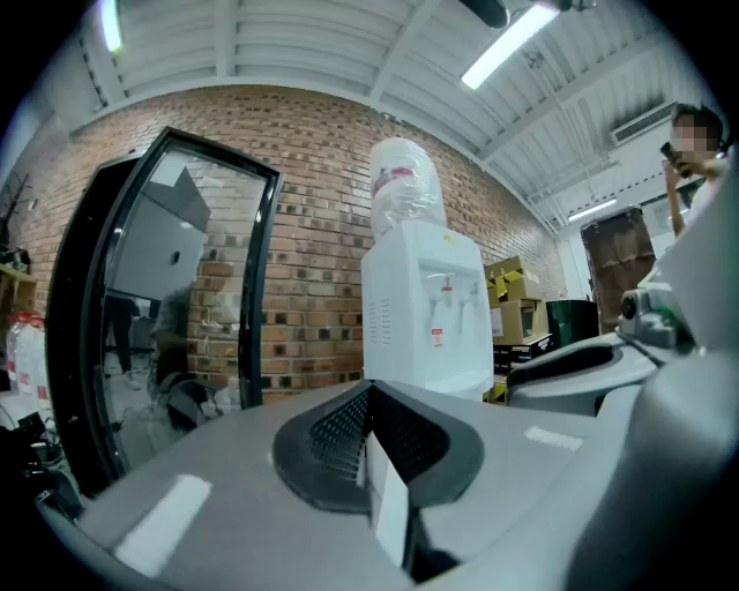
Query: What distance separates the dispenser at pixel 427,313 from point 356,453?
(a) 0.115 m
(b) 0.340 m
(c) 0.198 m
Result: b
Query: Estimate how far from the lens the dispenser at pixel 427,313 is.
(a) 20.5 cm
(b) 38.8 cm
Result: b
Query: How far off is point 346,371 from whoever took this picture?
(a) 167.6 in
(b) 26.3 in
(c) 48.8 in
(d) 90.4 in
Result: b
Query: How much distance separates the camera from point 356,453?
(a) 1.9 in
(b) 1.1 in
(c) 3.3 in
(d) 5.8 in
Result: c
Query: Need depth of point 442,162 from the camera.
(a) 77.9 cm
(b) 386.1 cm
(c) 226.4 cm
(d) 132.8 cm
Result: d
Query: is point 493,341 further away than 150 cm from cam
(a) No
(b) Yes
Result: a
